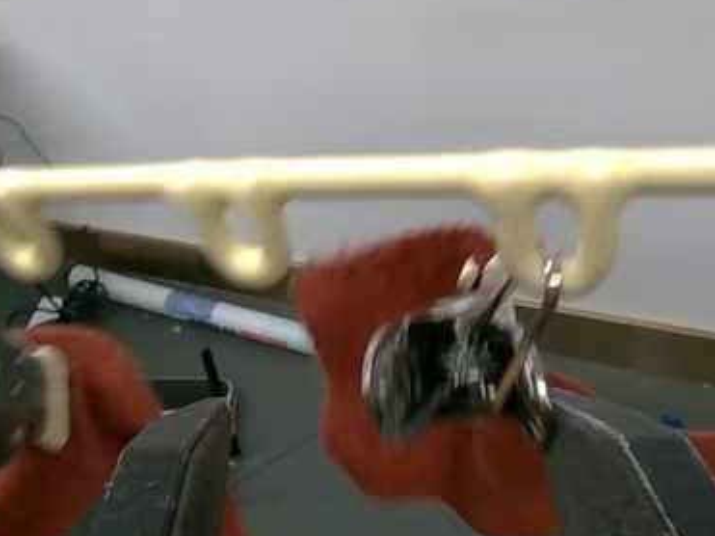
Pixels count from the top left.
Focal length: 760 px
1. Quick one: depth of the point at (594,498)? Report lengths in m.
approximately 0.084 m
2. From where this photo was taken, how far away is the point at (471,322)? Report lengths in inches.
approximately 4.0 in
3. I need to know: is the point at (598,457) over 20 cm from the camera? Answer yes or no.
no
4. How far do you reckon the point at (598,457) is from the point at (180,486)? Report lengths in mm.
approximately 46 mm
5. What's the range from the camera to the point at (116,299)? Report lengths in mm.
approximately 1364 mm
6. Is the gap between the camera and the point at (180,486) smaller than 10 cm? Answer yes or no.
yes
